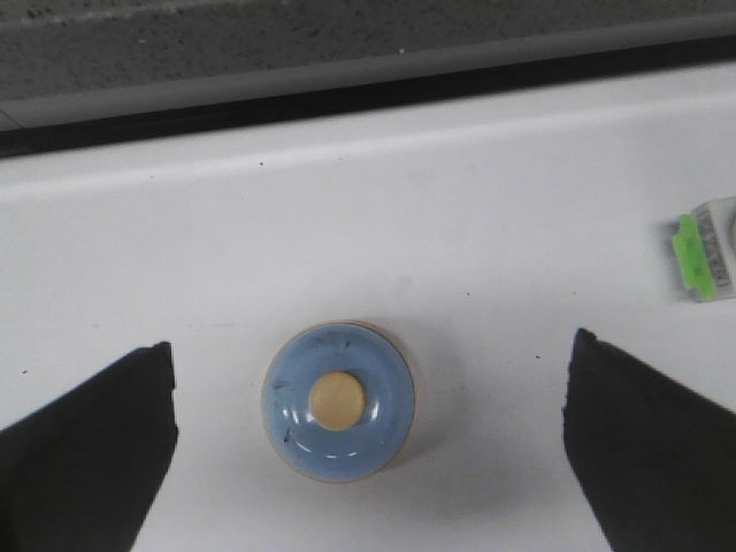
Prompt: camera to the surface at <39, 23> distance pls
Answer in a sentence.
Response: The surface at <39, 23> appears at a camera distance of 17.7 cm.

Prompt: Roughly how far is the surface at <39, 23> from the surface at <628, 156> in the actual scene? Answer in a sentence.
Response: Going straight from the surface at <39, 23> to the surface at <628, 156> covers 24.8 cm.

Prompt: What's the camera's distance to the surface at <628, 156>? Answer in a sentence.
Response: The estimated depth of the surface at <628, 156> from the camera is 27.3 cm.

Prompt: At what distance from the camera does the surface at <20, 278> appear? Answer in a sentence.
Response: In camera coordinates, the surface at <20, 278> has a depth of 25.2 cm.

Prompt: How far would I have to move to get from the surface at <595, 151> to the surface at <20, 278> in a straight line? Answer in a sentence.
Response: The 3D distance between the surface at <595, 151> and the surface at <20, 278> comes to 27.1 cm.

